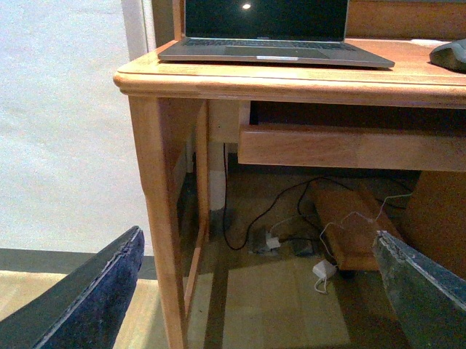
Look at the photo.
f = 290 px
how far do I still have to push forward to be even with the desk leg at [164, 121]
around 27.9 centimeters
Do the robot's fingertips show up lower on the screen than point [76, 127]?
yes
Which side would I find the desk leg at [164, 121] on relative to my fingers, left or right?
left
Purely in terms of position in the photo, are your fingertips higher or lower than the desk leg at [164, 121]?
lower
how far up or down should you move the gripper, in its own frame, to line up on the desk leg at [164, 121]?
5.3 centimeters down
